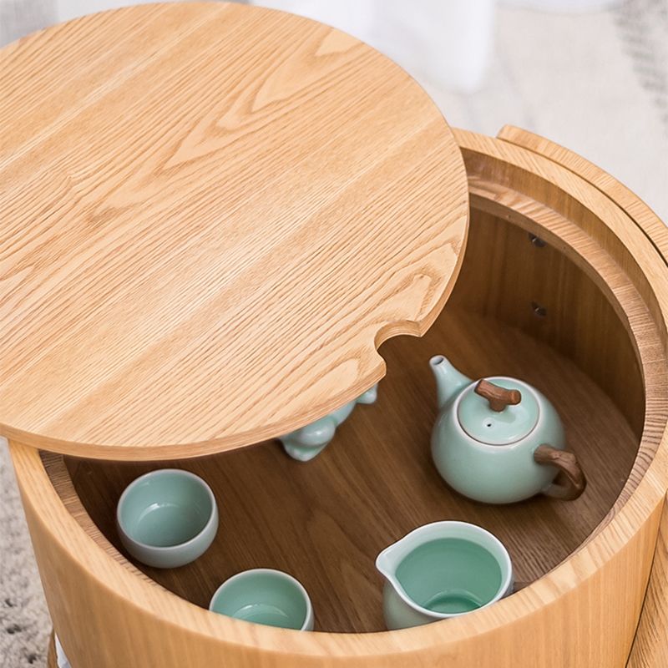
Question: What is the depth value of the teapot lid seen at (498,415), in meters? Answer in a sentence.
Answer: Relative to the camera, the teapot lid seen at (498,415) sits at a depth of 1.179 m.

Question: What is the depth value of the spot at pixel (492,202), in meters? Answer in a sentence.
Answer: Relative to the camera, the spot at pixel (492,202) sits at a depth of 1.216 m.

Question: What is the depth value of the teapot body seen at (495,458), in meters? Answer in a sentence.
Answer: Relative to the camera, the teapot body seen at (495,458) sits at a depth of 1.172 m.

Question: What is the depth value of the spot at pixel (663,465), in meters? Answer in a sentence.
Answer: Relative to the camera, the spot at pixel (663,465) sits at a depth of 1.039 m.

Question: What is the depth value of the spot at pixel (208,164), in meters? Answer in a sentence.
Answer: Relative to the camera, the spot at pixel (208,164) sits at a depth of 1.143 m.

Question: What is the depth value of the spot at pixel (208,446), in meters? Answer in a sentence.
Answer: Relative to the camera, the spot at pixel (208,446) sits at a depth of 1.007 m.

